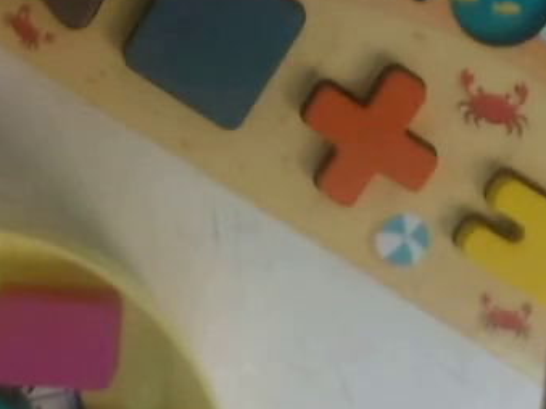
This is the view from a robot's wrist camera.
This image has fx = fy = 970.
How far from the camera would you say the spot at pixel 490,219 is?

About 249 mm.

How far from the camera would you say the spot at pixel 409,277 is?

About 252 mm.

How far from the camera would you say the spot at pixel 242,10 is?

About 226 mm.

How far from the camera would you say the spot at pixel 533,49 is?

About 240 mm.

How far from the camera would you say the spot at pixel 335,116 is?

About 236 mm.

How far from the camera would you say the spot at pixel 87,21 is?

About 227 mm.

